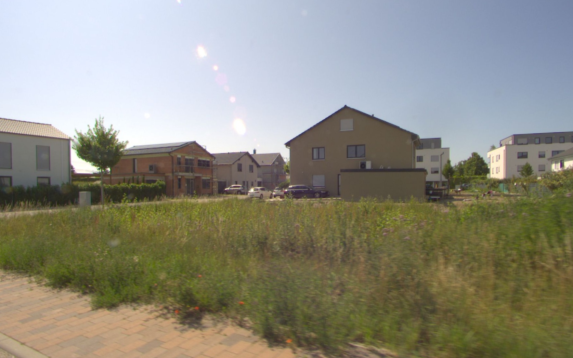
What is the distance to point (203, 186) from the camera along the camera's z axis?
2022 inches

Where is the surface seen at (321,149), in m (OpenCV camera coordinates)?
(4.23, -3.36, 40.23)

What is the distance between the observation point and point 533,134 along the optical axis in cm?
7582

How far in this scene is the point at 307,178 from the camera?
122 feet

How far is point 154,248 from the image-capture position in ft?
20.8

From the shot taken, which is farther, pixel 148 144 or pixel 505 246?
pixel 148 144

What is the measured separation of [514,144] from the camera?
7692cm

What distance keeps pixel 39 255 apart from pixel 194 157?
146 feet

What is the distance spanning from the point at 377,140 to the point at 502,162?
2417 inches

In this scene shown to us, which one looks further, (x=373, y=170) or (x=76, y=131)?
(x=373, y=170)

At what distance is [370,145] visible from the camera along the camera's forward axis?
3439 centimetres

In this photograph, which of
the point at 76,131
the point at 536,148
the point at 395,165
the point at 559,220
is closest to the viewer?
the point at 559,220

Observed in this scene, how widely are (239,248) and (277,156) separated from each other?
70214 millimetres

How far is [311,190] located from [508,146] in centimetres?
6514

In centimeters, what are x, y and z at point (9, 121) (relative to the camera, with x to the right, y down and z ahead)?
(-2543, -510, 3085)

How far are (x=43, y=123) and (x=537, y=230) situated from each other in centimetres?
4081

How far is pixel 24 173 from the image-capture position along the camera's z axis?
28.4 meters

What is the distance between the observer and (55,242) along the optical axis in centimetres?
653

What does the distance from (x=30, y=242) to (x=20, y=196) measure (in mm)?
25074

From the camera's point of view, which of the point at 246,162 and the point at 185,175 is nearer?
the point at 185,175

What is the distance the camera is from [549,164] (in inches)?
2940

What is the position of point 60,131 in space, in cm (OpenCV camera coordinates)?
(-2236, -455, 3324)

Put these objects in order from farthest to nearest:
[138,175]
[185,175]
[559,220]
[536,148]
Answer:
[536,148]
[185,175]
[138,175]
[559,220]
